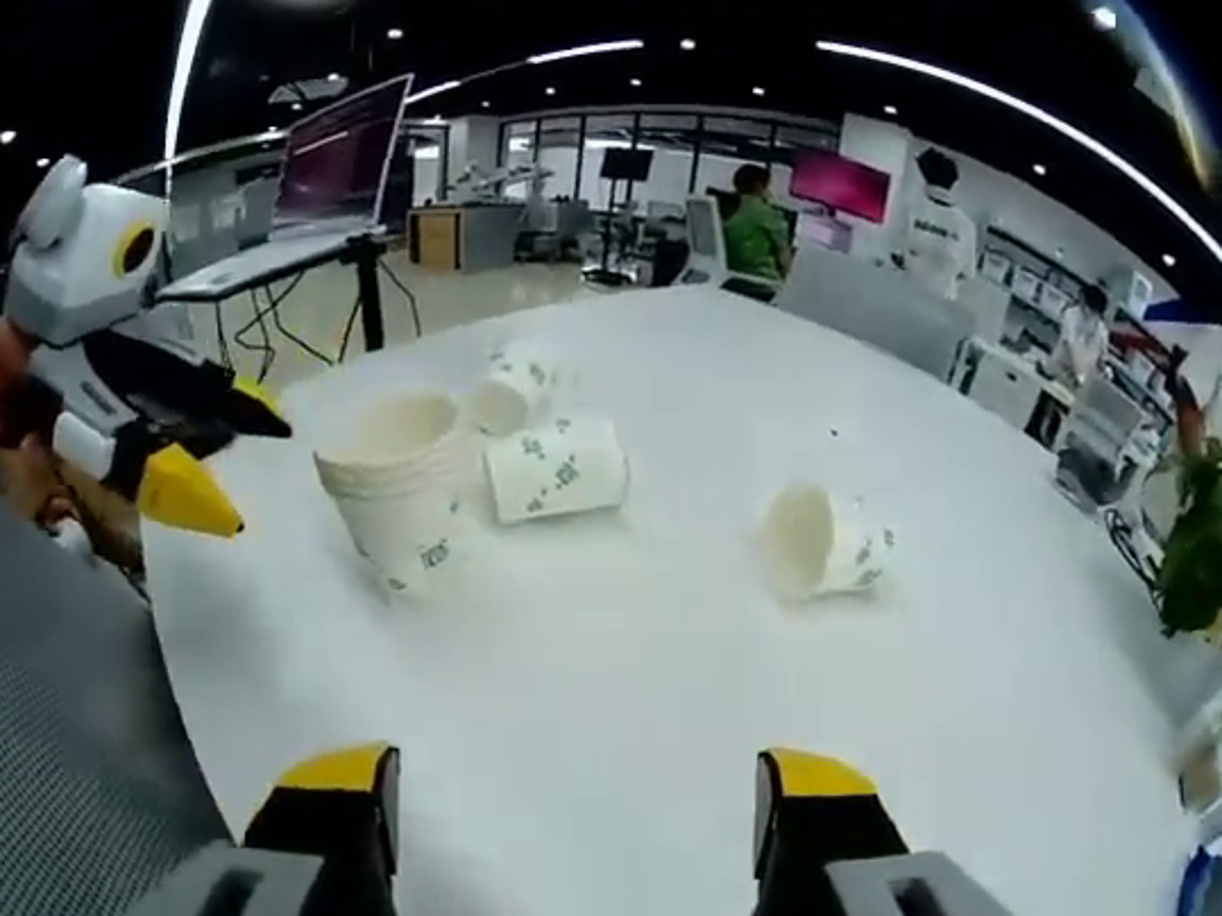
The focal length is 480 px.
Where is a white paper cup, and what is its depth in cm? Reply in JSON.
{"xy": [563, 468], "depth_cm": 28.4}
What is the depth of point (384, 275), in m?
4.101
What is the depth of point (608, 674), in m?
0.234
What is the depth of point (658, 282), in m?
3.711
